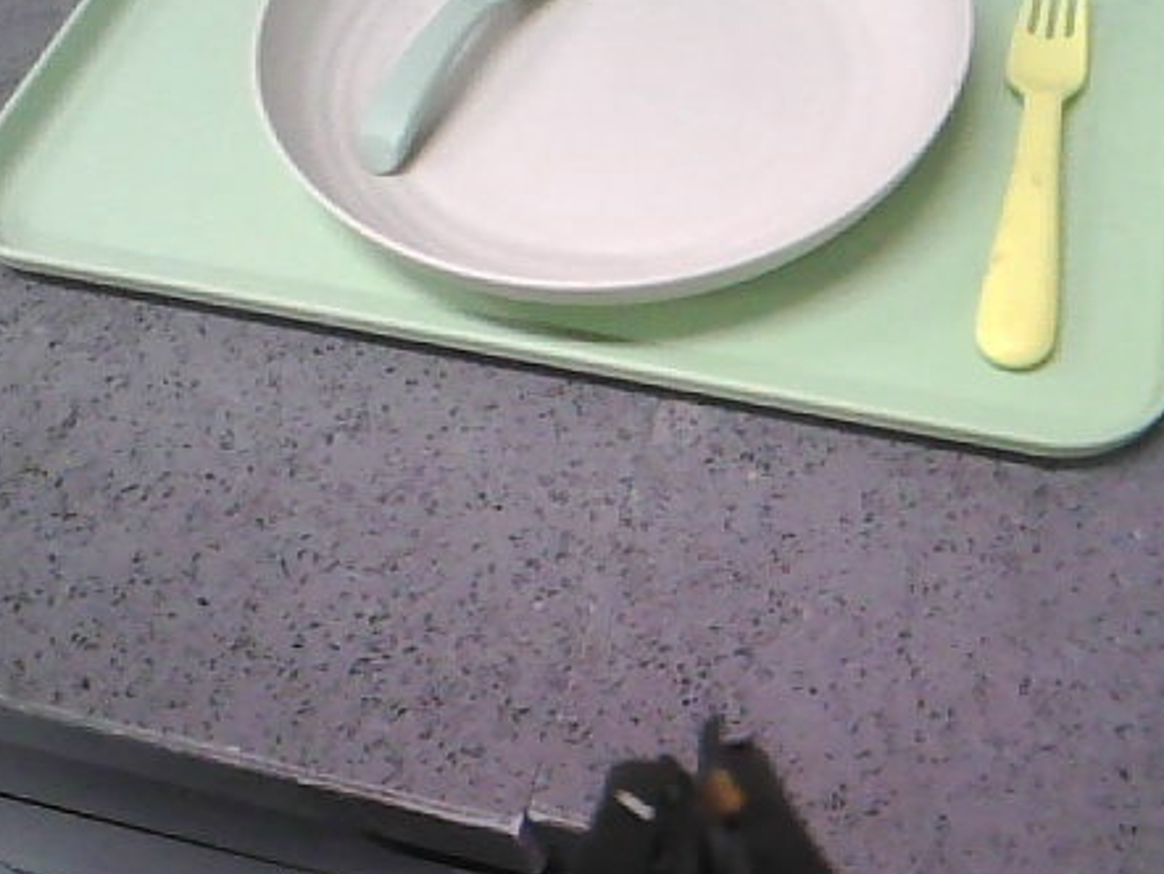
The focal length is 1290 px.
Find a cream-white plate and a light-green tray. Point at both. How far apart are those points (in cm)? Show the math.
Cream-white plate: at (662, 125), depth ~ 42.1 cm
Light-green tray: at (130, 169), depth ~ 42.5 cm
Difference across the image ~ 17.4 cm
Depth difference = 42.5 - 42.1 = 0.4 cm
Distance = sqrt(difference across the image**2 + depth difference**2) = sqrt(17.4**2 + 0.4**2) = 17.4 cm
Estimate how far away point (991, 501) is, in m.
0.346
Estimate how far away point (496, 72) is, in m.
0.438
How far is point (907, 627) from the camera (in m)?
0.329
